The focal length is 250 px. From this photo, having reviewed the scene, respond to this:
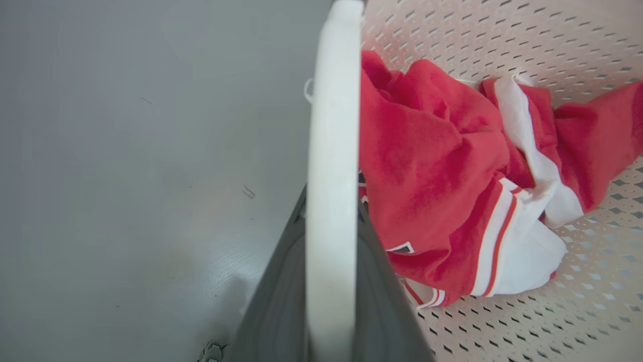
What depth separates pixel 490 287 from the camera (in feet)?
0.473

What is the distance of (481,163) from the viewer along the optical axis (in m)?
0.115

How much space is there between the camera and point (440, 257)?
134mm

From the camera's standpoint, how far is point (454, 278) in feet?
0.470
